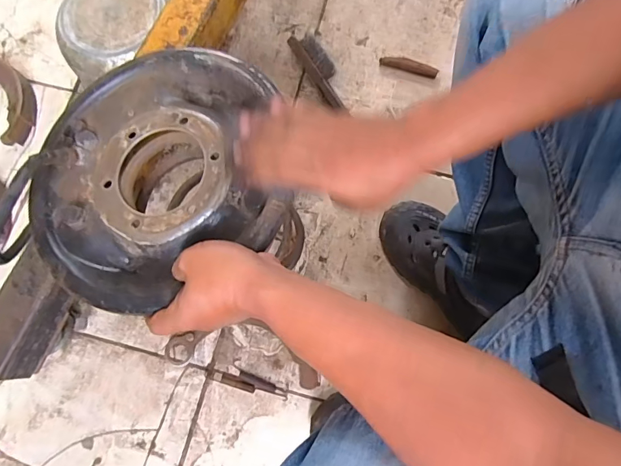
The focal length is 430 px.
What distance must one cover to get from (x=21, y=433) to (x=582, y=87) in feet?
2.70

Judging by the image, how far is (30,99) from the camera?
0.80 metres

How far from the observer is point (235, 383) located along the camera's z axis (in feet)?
2.17

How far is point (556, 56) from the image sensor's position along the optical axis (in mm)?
291

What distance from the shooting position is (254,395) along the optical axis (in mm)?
659

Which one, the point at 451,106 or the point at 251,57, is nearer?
the point at 451,106

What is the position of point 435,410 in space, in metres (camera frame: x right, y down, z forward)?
(0.068, 0.097, 0.234)

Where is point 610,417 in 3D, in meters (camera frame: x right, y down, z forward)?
(0.201, 0.124, 0.283)

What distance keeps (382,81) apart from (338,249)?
12.87 inches

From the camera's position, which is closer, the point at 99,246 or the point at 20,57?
the point at 99,246

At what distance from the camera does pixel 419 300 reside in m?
0.67

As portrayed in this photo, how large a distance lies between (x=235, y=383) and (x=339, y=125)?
1.480 feet

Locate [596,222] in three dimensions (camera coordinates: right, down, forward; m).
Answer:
(0.234, -0.009, 0.347)

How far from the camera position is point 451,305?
61.0 centimetres

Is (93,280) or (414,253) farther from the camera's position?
(414,253)

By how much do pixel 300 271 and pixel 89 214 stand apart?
353mm

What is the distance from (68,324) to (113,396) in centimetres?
13.6

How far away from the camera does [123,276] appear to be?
0.41 meters

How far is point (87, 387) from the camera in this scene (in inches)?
26.51

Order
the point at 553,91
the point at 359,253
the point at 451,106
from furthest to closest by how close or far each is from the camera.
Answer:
the point at 359,253 > the point at 451,106 > the point at 553,91

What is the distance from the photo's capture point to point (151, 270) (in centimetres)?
41.1

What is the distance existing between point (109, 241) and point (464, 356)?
0.34 m

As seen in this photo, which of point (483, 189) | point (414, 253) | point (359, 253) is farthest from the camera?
point (359, 253)
